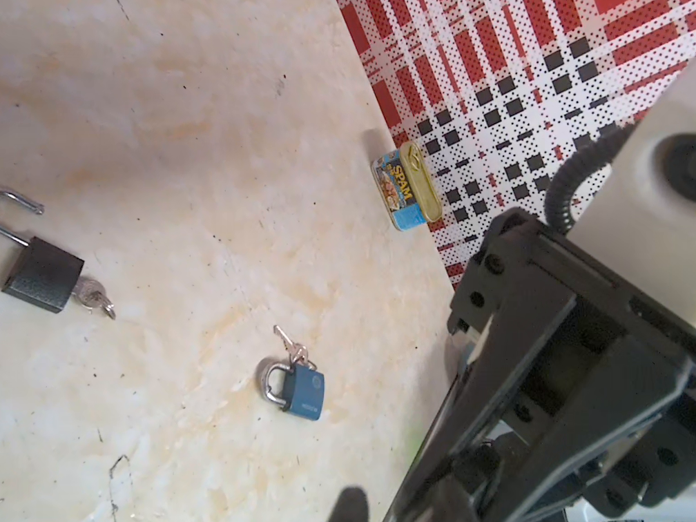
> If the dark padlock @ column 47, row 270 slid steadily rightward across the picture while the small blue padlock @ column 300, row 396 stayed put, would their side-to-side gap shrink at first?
yes
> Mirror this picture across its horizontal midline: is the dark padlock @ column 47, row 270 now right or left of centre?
left
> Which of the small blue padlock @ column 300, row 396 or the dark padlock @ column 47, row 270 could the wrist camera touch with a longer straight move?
the small blue padlock
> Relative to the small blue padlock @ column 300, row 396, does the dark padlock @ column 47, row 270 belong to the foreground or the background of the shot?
the foreground
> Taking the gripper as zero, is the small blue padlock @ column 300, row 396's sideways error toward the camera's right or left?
left
